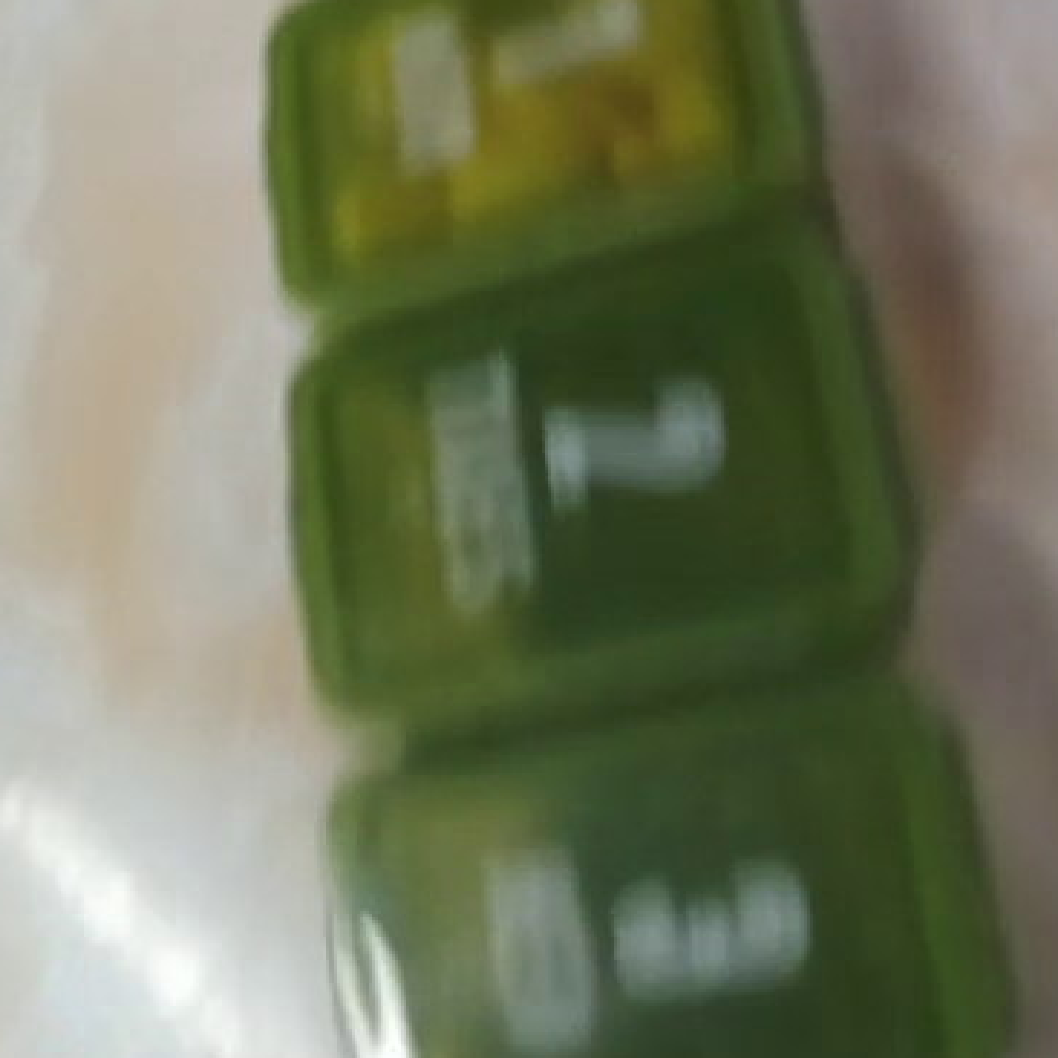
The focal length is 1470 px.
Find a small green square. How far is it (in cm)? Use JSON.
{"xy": [725, 903], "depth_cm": 8.5}
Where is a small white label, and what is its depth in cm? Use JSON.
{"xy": [436, 131], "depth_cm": 10.4}
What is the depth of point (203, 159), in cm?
13.8
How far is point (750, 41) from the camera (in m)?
0.10
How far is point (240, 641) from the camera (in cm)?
12.4
